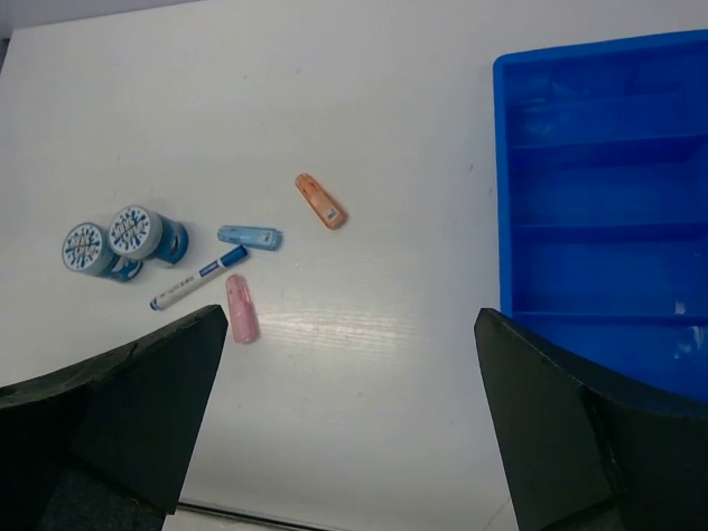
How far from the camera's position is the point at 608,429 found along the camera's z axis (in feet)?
0.220

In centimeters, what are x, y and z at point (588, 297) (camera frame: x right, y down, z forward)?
(23.5, 3.2, 43.3)

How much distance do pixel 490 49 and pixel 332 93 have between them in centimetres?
20.4

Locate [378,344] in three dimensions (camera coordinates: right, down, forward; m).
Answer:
(0.027, 0.087, 0.485)

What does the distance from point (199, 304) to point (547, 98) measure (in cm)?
47.8

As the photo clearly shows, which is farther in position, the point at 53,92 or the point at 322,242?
the point at 53,92

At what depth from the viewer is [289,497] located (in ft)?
1.563

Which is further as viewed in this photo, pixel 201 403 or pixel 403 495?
pixel 403 495

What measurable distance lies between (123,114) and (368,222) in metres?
0.435

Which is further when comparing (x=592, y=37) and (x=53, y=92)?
(x=53, y=92)

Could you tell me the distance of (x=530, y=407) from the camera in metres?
0.100

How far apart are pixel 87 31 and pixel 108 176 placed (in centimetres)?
28.5

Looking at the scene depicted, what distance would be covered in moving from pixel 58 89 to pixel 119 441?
83.6 cm

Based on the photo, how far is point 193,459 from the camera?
1.697 feet

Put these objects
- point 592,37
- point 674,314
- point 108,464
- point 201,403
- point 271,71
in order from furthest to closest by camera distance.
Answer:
point 271,71 > point 592,37 > point 674,314 > point 201,403 > point 108,464

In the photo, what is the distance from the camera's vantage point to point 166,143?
2.076 feet

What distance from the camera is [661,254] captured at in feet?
1.385

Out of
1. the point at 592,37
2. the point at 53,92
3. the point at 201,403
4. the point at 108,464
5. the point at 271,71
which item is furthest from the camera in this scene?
the point at 53,92

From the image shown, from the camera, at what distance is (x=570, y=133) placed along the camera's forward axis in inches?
18.70

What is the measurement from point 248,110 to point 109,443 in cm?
58.4

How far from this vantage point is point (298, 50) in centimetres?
60.5

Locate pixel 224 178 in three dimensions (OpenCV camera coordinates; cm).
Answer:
(-17.3, -11.6, 59.1)

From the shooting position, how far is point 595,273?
43.6 cm
